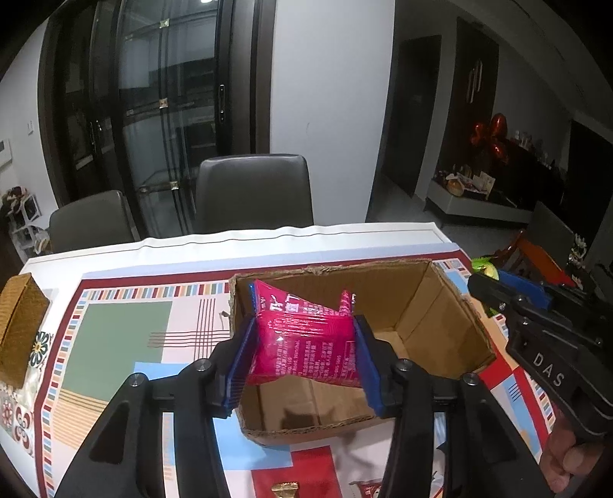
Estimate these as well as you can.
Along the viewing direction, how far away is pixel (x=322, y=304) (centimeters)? It's 26.5 cm away.
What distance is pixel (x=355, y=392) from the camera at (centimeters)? Looks like 26.8 cm.
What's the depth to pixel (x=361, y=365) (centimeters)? Roughly 8.7 cm.
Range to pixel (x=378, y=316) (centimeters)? Estimated at 31.0 cm.
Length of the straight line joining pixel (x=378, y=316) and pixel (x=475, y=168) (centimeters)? Around 265.6 cm, point to point.
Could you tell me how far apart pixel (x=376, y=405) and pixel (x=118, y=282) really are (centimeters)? Around 53.5 cm.
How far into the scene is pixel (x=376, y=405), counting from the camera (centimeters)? Close to 6.3 cm.
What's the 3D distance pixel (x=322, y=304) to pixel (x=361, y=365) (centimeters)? Roughly 17.8 cm.
